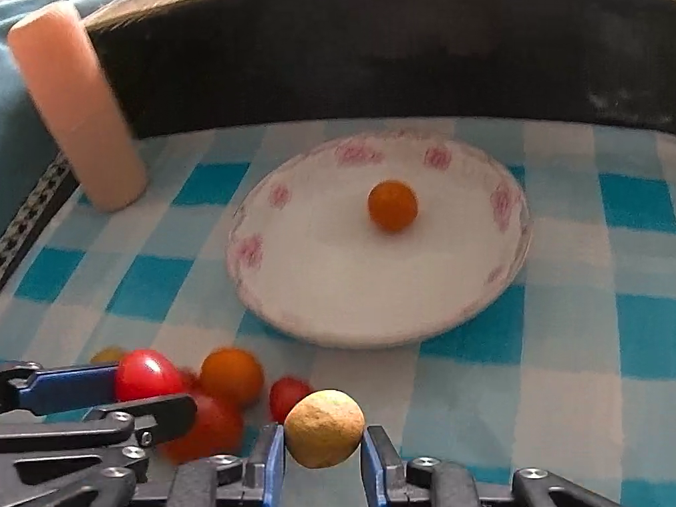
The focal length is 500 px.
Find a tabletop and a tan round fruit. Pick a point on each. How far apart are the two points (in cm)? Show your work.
Tabletop: pixel (651, 273), depth ≈ 25.5 cm
Tan round fruit: pixel (324, 427), depth ≈ 13.6 cm
Offset across the image ≈ 21.1 cm
Depth offset = 25.5 - 13.6 = 11.9 cm
Distance = √(offset across the image² + depth offset²) = √(21.1² + 11.9²) = 24.2 cm
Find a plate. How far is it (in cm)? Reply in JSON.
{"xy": [317, 313], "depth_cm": 28.4}
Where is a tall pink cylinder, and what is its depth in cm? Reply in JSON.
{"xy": [77, 113], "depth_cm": 32.6}
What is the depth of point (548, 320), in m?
0.257
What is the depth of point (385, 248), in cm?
30.6
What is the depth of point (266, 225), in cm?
32.4
